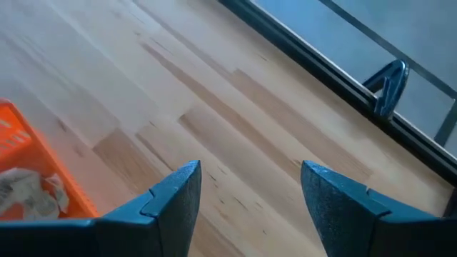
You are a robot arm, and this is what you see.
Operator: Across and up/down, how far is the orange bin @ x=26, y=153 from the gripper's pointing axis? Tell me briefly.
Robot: You'd move 233 mm to the left and 56 mm down.
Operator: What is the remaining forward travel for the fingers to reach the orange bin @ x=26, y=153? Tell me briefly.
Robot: Approximately 128 mm.
